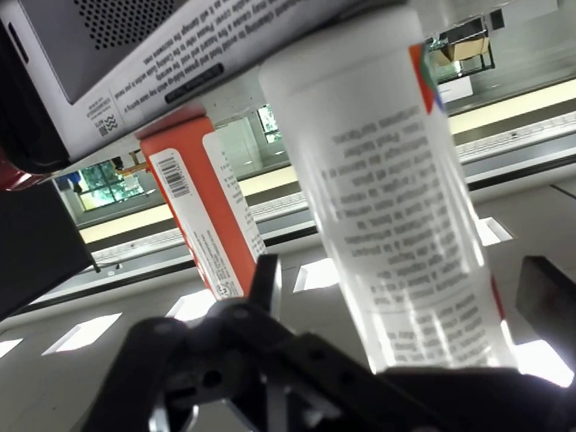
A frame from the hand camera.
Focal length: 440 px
Input: I want to know how far the spot at pixel (465, 146) is from the camera. No need to be exact.
Output: 4.3 metres
Input: I want to know how far the orange-and-white box seen at (200, 198) is from the camera. No need to be exact.
Output: 0.3 metres
Input: I want to know how far the spot at pixel (21, 395) is from the camera. No need to be exact.
Output: 3.2 metres
Input: I want to know how far the spot at pixel (296, 280) is from the camera. No need to be exact.
Output: 3.7 metres
Input: I want to know how far the spot at pixel (126, 307) is from the camera. No need to be exact.
Output: 4.1 metres
